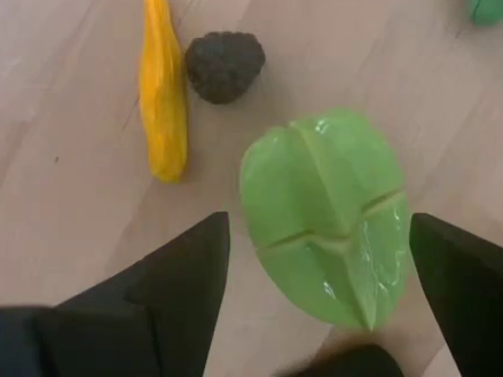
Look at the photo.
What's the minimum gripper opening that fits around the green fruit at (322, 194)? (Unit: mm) 49 mm
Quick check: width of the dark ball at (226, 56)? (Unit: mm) 24 mm
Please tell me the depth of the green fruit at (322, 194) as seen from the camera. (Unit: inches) 4.1 in
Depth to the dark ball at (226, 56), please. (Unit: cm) 11.6 cm
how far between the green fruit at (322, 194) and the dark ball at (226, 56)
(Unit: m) 0.052 m
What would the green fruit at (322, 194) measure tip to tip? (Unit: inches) 2.7 in
